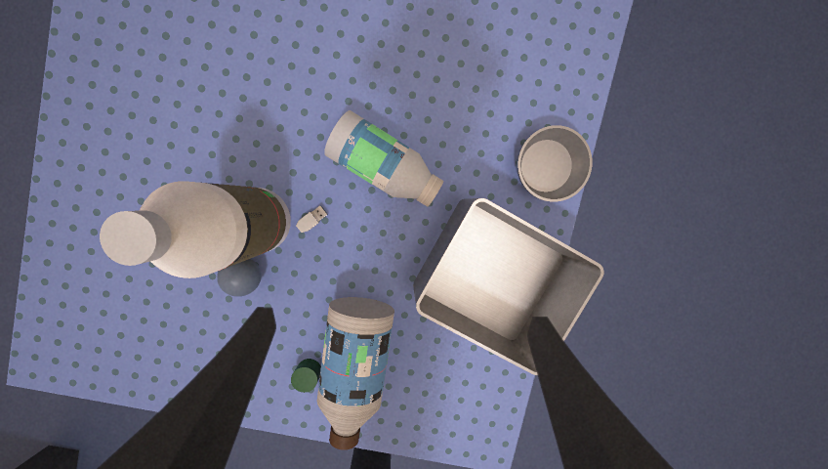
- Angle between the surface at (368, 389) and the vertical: 55 degrees
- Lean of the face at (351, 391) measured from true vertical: 84 degrees
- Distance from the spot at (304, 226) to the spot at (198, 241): 5 inches
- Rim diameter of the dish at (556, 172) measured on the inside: 3 inches
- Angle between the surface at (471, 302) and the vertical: 90 degrees
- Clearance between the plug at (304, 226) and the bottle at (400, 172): 2 inches
